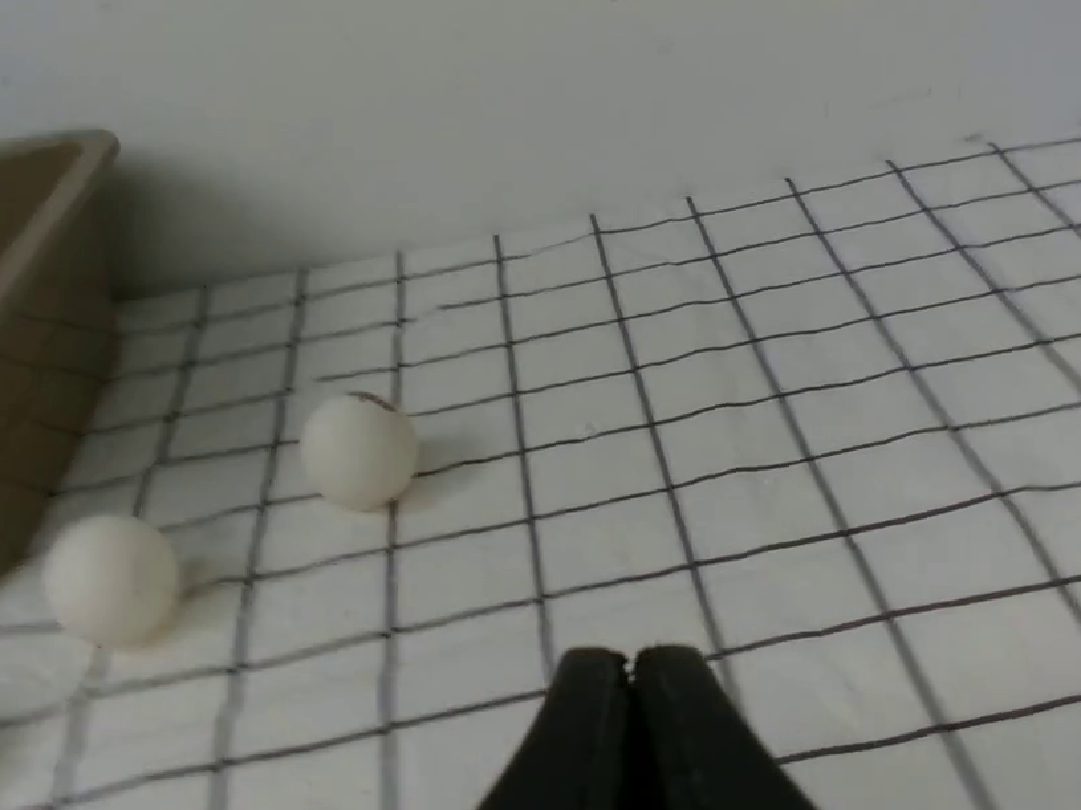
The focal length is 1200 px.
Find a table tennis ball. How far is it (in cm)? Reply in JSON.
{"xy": [357, 439], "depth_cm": 41.0}
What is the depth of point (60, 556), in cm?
38.0
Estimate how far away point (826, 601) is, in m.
0.345
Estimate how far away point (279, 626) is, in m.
0.383
